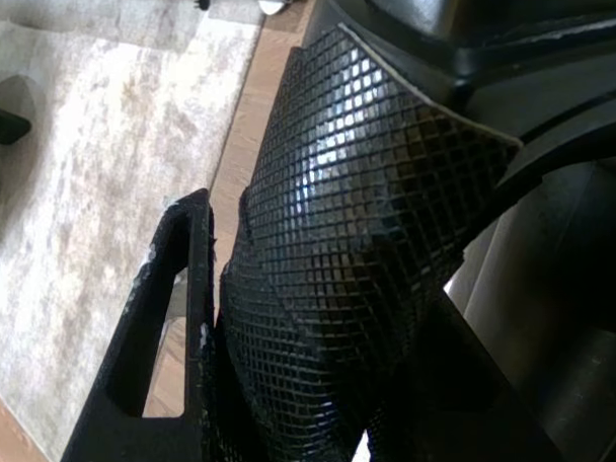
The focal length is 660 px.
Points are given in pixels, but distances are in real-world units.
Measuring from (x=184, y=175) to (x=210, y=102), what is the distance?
224 millimetres

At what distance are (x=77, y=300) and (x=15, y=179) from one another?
77.9 cm

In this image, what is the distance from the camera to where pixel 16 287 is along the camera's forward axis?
2448mm

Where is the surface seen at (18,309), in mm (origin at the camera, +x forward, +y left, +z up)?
(2409, 1127, -305)

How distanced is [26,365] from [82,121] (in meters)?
0.936

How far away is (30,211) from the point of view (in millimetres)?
2477

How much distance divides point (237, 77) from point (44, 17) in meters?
1.346

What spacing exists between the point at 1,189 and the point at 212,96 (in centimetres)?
133.2

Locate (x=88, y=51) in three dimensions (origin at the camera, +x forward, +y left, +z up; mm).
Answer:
(2392, 833, 682)

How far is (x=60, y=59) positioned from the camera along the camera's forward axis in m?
2.524

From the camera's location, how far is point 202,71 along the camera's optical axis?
1.933 m

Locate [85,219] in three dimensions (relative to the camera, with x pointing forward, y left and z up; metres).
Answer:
(2.204, 0.780, 0.042)

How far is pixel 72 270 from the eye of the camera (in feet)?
7.243

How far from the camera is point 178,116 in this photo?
6.465 ft

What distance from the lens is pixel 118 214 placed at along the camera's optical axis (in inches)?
82.06

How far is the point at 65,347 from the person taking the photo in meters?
2.155

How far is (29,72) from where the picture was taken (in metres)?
2.693
